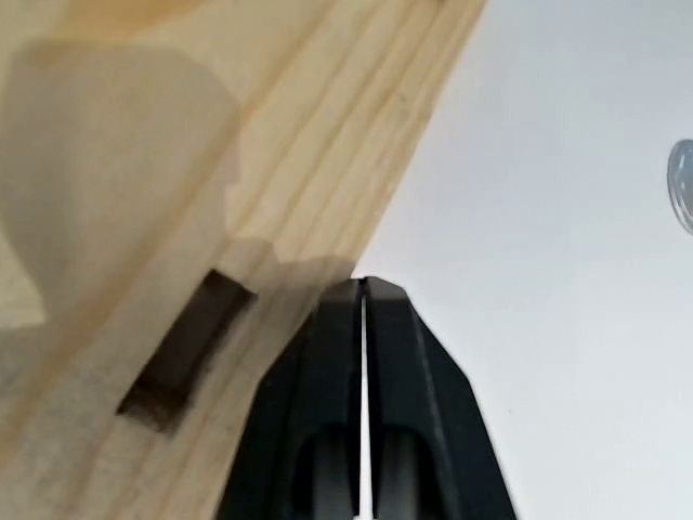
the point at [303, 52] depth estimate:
4.0 inches
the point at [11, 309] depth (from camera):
2.7 inches
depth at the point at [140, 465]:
2.9 inches
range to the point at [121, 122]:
3.1 inches
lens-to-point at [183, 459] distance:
3.1 inches
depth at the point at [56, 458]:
2.7 inches
